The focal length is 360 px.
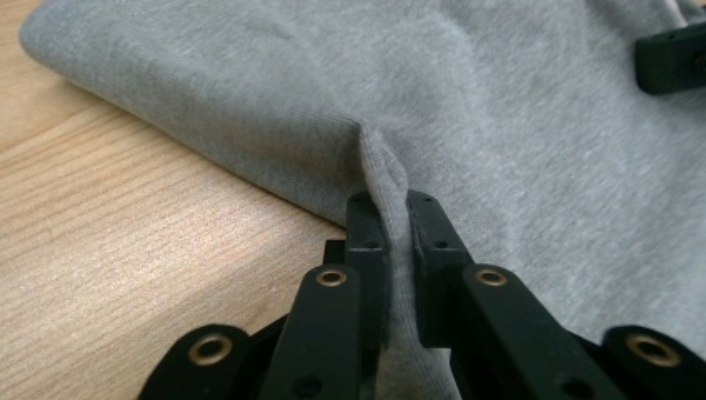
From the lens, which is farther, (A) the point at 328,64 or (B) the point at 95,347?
(A) the point at 328,64

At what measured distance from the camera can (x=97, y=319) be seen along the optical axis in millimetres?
93

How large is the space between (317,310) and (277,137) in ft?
0.160

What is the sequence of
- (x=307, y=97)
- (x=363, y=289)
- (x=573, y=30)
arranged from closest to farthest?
1. (x=363, y=289)
2. (x=307, y=97)
3. (x=573, y=30)

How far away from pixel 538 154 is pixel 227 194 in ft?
0.333

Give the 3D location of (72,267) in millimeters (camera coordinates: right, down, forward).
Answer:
(-76, 18, 97)

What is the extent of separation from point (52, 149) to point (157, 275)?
0.052 m

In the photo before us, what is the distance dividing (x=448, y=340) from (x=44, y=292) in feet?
0.337

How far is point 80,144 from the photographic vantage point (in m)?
0.110

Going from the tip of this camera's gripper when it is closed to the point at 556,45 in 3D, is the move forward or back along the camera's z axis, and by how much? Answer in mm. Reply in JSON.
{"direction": "forward", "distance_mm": 35}

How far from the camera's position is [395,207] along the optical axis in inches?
3.59

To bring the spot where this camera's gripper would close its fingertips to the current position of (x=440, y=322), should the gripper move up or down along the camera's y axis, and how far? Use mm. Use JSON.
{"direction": "down", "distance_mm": 19}

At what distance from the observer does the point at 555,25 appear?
6.00 inches

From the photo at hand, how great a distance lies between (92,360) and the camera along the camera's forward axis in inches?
3.53

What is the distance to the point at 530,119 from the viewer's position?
12.7 centimetres

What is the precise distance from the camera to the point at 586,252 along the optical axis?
0.331 ft

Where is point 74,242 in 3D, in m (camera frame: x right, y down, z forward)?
(-0.077, 0.012, 0.099)

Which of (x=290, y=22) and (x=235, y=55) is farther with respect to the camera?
(x=290, y=22)

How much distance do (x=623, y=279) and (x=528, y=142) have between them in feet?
0.162

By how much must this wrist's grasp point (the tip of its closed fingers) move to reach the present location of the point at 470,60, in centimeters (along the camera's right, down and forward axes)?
(3.4, -6.0, 2.1)

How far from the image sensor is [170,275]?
0.101m

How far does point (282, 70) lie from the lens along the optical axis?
0.106m

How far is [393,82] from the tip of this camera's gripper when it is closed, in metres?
0.046

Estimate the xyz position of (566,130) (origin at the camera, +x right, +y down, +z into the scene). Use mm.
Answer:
(76, -25, 128)

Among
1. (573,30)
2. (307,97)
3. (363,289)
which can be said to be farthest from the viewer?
(573,30)

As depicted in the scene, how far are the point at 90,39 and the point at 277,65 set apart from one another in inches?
1.83

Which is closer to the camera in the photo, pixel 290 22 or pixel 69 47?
pixel 69 47
